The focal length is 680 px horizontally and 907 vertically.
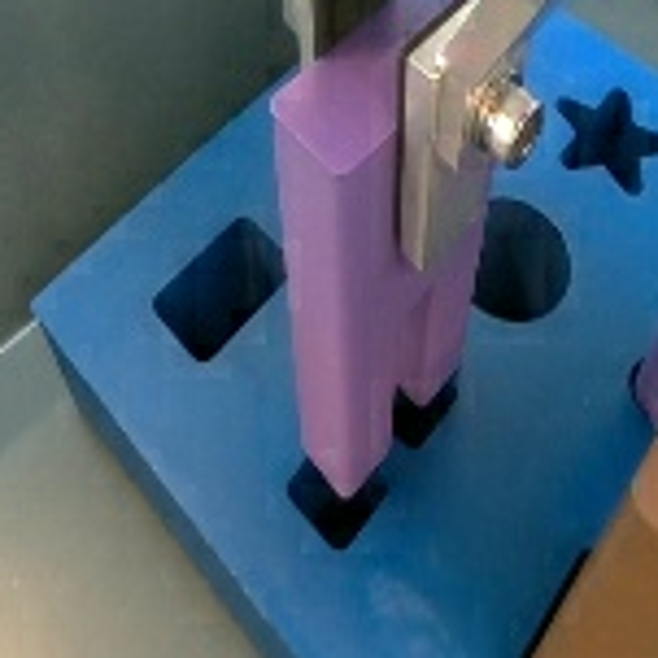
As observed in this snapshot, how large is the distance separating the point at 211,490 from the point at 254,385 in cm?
2.9

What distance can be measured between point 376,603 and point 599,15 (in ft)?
1.002

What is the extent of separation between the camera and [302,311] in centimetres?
16.1

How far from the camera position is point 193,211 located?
24.7 cm

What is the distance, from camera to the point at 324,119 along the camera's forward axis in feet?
0.419

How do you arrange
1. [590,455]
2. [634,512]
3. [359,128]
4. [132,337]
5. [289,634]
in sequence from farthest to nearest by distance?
[132,337], [590,455], [289,634], [359,128], [634,512]

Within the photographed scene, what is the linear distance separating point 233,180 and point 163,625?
0.392ft

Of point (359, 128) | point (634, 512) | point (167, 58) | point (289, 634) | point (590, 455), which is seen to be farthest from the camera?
point (167, 58)

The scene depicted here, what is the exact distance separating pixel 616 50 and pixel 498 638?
20.1 cm

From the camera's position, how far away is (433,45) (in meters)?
0.117

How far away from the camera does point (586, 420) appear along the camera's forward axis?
0.206 meters

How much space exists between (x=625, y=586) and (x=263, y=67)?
11.10 inches

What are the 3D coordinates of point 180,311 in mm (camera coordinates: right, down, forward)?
(-52, -5, 243)

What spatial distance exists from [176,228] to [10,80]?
7.8cm

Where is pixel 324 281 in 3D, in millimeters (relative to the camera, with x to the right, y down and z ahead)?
(-1, -8, 146)

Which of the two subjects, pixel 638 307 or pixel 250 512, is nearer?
pixel 250 512

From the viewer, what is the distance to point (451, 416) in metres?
0.208

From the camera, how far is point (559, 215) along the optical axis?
9.57 inches

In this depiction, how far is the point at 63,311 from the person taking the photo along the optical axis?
22.8 cm

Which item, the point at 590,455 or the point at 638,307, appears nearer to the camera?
the point at 590,455

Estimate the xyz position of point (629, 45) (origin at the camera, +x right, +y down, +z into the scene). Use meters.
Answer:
(0.166, -0.117, 0.364)

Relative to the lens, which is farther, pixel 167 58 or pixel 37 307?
pixel 167 58

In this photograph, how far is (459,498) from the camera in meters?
0.196
